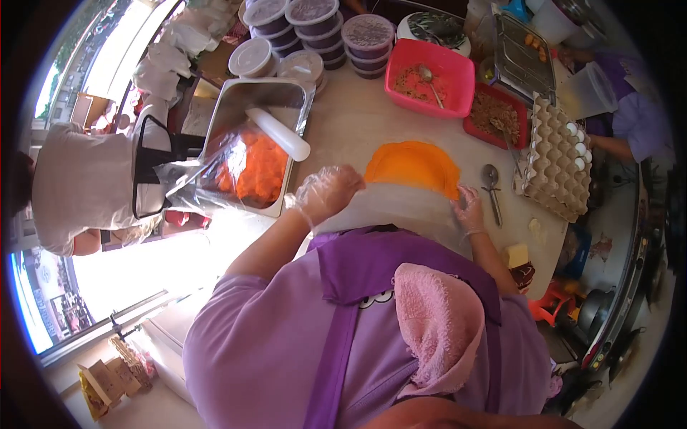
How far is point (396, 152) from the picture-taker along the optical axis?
554 millimetres

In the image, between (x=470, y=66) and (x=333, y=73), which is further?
(x=333, y=73)

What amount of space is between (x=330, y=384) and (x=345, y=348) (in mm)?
32

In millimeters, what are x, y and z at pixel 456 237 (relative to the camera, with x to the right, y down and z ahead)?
(285, 45, 528)

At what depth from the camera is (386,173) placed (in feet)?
1.823

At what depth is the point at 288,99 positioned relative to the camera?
469 mm

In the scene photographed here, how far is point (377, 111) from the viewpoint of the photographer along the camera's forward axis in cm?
54.8

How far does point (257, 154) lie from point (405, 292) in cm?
41.8

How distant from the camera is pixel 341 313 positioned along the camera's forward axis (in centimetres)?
18.0

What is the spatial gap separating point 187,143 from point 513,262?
3.935 feet

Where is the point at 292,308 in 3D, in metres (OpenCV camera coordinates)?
(-0.050, 0.079, 0.182)

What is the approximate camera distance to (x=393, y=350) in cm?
13.7

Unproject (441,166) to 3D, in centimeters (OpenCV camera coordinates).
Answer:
(25.2, -14.4, 54.0)

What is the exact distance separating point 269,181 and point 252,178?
0.041m

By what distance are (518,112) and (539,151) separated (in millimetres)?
164

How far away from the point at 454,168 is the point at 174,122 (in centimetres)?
139.3

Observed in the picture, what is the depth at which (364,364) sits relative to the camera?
0.437ft

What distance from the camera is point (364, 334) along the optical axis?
154 millimetres

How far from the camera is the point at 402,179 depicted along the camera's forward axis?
554 millimetres
